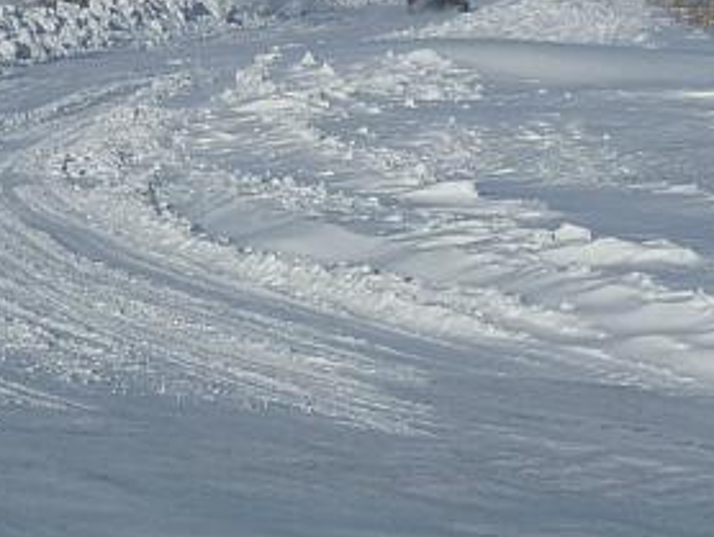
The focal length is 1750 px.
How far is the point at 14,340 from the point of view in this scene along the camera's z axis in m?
9.16

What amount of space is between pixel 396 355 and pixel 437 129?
385 inches

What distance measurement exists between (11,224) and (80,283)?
8.37 ft

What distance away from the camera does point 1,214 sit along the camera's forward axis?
13612 mm

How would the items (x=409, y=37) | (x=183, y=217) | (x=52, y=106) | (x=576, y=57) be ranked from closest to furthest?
(x=183, y=217), (x=52, y=106), (x=576, y=57), (x=409, y=37)

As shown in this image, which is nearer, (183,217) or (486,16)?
(183,217)

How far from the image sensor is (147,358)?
8796 millimetres

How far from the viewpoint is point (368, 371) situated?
8526 mm

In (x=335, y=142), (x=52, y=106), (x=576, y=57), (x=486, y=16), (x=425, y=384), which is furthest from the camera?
(x=486, y=16)

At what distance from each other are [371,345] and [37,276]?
2.85 m

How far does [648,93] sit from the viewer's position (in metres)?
23.0

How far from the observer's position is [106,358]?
8792 millimetres

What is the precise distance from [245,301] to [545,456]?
11.6 ft

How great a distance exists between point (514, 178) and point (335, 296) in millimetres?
4950

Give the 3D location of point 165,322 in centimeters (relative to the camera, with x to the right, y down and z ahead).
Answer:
(-105, 30, 964)

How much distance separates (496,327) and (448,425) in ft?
6.79

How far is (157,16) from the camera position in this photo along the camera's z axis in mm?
44599

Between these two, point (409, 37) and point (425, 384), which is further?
point (409, 37)

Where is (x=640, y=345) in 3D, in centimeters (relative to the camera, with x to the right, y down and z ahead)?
(142, 38, 902)

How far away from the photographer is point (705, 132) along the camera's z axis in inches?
724

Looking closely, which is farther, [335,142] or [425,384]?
[335,142]

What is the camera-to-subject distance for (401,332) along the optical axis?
31.0 ft

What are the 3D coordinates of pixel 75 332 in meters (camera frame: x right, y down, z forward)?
(-1.51, 0.35, 9.37)
